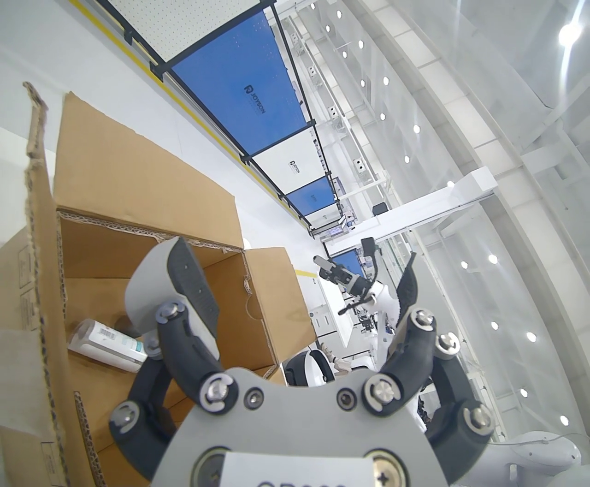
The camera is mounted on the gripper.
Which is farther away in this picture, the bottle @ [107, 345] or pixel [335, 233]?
Pixel [335, 233] is more distant.
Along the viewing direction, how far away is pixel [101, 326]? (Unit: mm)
Approximately 265mm.
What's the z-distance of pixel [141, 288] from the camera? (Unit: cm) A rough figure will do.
Somewhere near 8cm.
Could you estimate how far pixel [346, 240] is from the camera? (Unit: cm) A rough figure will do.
It's roughly 605cm from the lens.
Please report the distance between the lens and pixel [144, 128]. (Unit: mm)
About 1455mm.
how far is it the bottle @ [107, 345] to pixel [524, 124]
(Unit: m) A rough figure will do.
Approximately 6.17m.
